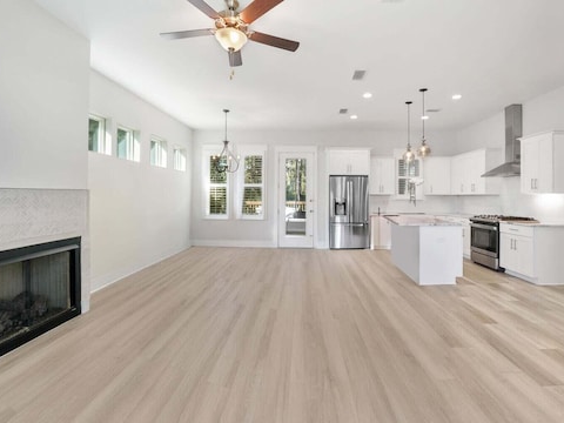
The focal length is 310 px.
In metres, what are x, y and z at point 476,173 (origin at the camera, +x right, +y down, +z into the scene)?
(4.12, -0.81, 6.18)

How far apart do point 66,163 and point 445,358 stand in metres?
3.92

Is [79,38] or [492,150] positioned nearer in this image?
[79,38]

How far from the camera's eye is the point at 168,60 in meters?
4.02

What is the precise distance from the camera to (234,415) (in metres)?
1.77

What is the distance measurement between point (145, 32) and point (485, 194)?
639 cm

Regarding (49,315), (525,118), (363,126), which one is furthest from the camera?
(363,126)

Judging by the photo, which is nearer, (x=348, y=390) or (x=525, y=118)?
(x=348, y=390)

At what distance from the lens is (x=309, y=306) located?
355 cm

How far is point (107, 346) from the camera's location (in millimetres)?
2737

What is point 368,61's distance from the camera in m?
3.80

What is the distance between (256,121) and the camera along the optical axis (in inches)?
275

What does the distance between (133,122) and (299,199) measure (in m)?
3.93

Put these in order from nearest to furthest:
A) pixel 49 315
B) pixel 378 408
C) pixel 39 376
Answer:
pixel 378 408, pixel 39 376, pixel 49 315

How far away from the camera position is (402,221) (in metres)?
4.73

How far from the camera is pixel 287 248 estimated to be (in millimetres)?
7736

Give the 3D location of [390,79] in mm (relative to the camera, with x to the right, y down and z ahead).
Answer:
(1580, -1904, 4334)

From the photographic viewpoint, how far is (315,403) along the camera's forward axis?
183 cm

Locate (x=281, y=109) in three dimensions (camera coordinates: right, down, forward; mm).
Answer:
(18, -1961, 6012)

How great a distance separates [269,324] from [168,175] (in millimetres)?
4656

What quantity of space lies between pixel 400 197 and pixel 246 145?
4.09 meters

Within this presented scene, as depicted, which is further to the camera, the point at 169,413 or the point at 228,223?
the point at 228,223

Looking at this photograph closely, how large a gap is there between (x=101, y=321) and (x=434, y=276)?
4.14 meters
